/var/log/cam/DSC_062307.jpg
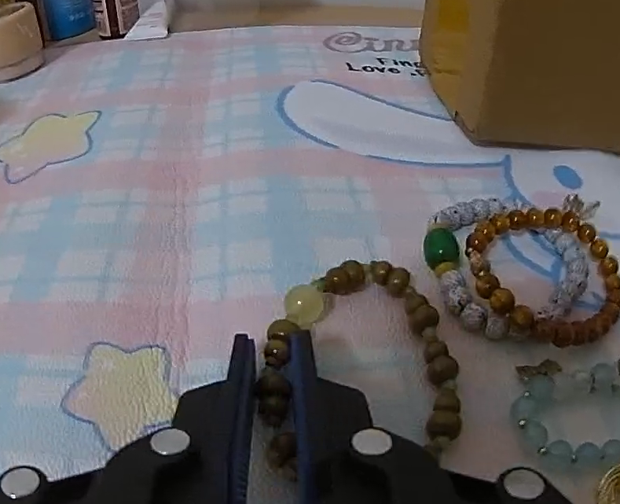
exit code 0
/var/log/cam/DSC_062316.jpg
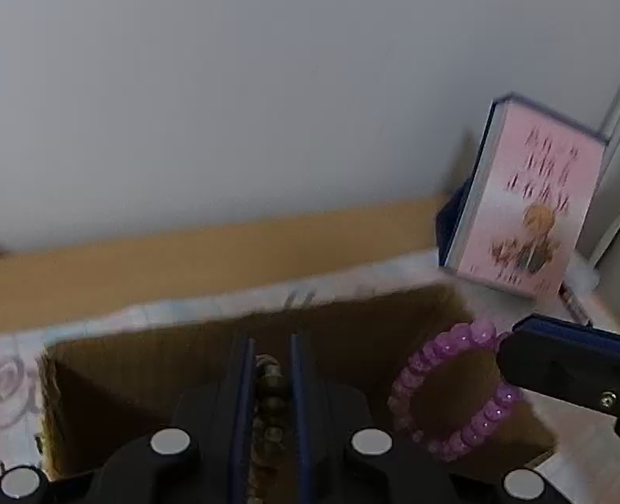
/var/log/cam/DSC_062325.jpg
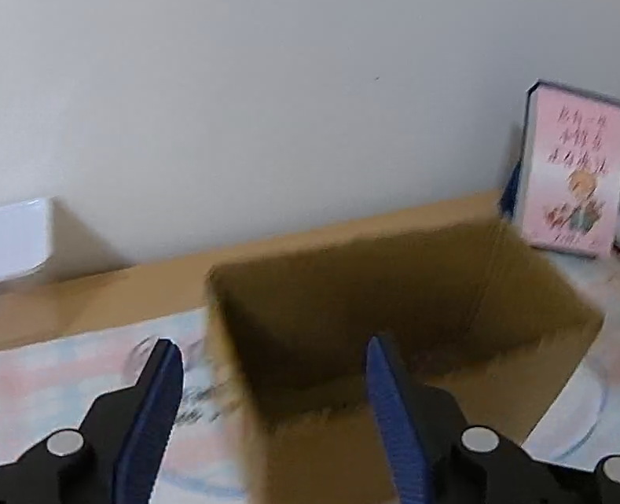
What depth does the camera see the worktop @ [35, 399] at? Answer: The camera is separated from the worktop @ [35, 399] by 10.9 inches.
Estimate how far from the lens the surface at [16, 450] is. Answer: The depth of the surface at [16, 450] is 9.7 inches.
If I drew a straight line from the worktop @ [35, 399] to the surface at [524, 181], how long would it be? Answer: The Euclidean distance from the worktop @ [35, 399] to the surface at [524, 181] measures 17.4 inches.
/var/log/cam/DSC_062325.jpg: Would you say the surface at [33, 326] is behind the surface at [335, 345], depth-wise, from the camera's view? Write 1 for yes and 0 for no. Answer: 1
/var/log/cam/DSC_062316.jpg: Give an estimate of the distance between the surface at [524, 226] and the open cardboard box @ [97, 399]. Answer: The estimated distance from the open cardboard box @ [97, 399] to the surface at [524, 226] is 13.1 inches.
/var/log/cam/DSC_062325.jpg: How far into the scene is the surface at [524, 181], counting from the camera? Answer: The z-distance from the camera to the surface at [524, 181] is 16.5 inches.
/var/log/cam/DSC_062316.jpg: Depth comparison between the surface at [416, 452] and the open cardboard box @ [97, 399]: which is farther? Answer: In terms of distance to the camera, between the surface at [416, 452] and the open cardboard box @ [97, 399] the larger belongs to the open cardboard box @ [97, 399].
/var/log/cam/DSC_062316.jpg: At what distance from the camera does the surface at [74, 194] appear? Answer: The surface at [74, 194] appears at a camera distance of 12.5 inches.
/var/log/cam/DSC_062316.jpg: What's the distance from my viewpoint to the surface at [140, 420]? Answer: In camera coordinates, the surface at [140, 420] has a depth of 7.6 inches.
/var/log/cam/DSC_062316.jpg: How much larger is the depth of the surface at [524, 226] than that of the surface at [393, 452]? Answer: The depth of the surface at [524, 226] minus the depth of the surface at [393, 452] comes out to 11.4 inches.
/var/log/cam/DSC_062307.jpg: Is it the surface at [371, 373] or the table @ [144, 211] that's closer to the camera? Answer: In the comparison between the surface at [371, 373] and the table @ [144, 211], the closer to the camera is the surface at [371, 373].
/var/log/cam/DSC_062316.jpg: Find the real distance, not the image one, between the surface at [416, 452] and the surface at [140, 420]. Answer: The straight-line distance between the surface at [416, 452] and the surface at [140, 420] is 6.0 inches.
